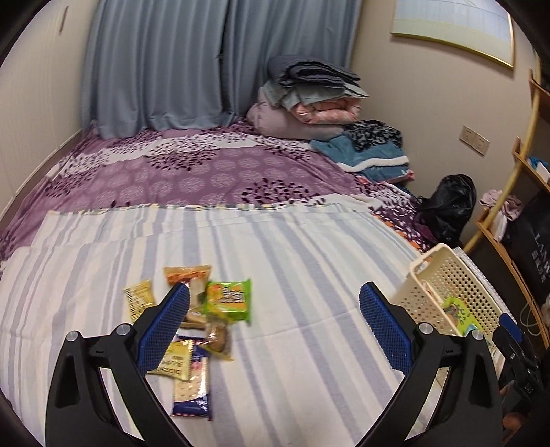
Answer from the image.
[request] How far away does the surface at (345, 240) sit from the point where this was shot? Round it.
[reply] 0.49 meters
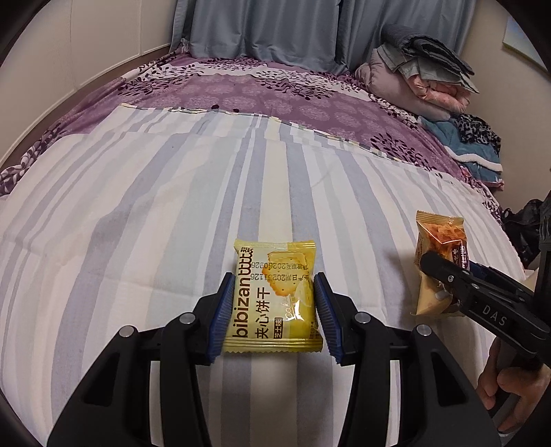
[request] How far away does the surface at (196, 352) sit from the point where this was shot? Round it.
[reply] 0.06 meters
